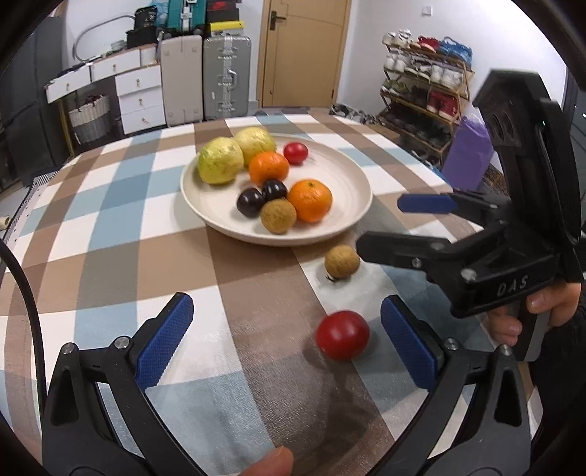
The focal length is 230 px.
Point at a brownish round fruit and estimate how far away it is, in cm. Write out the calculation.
Position in the image: (277, 215)
Endpoints: (266, 203), (290, 228)
Size in the image = √((290 − 266)² + (228 − 203)²) = 35 px
True size ≈ 2.8 cm
Distance from the camera = focal length × true size / size in the image = 230 × 2.8 / 35 = 18.4 cm
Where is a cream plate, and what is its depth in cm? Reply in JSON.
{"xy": [328, 166], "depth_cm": 28.1}
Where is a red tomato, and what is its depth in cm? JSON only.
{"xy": [342, 334], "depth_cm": 11.0}
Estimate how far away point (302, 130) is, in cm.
39.3
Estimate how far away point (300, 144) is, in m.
0.27
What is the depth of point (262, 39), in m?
1.53
